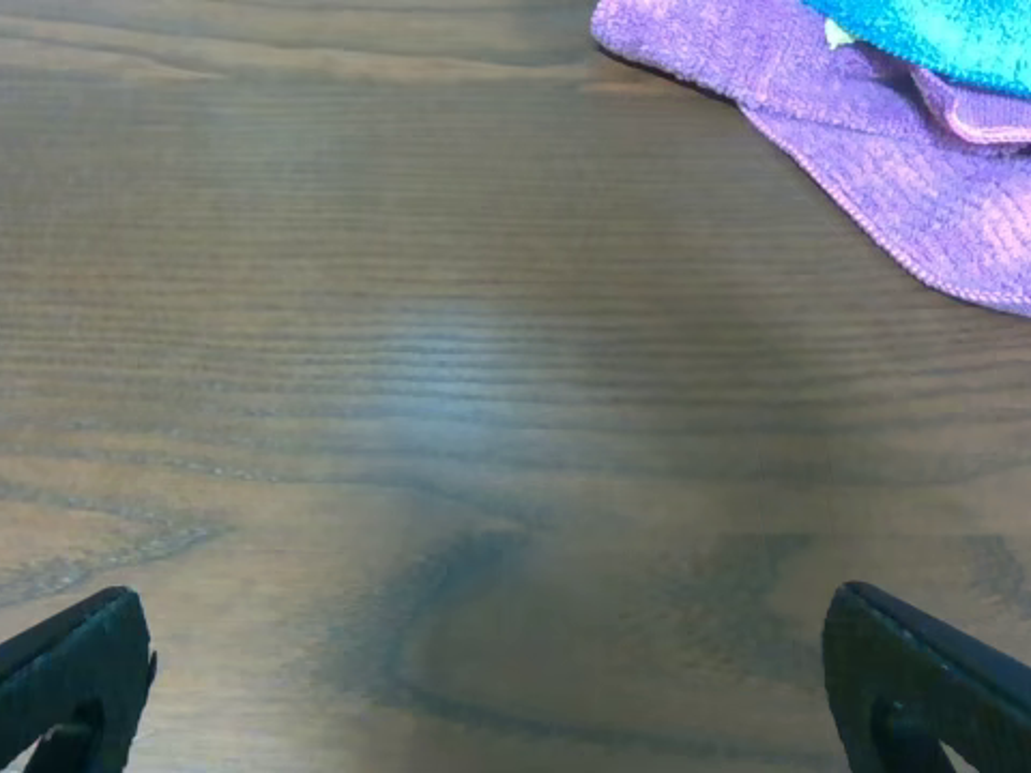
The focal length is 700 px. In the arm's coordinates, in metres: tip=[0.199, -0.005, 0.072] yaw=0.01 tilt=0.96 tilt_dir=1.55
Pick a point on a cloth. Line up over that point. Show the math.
Cloth: pixel (1027, 232)
Spot straight below the gripper: (462, 706)
Gap right in the image: about 0.196 m
Gap up in the image: about 0.151 m
Image right, in the arm's axes = (cos(yaw), sin(yaw)) = (cos(0.01), sin(0.01)) = (1.000, 0.010)
Image up, in the arm's axes = (-sin(yaw), cos(yaw)) = (-0.010, 1.000)
Move = gap right * image right + gap up * image up = 0.196 * (1.000, 0.010) + 0.151 * (-0.010, 1.000) = (0.194, 0.153) m
Target = tip + move = (0.199, -0.005) + (0.194, 0.153) = (0.393, 0.148) m
Distance to move = sqrt(0.194^2 + 0.153^2) = 0.247 m
Lined up before moving (within 0.02 m)? 0.247 >= 0.02, so no
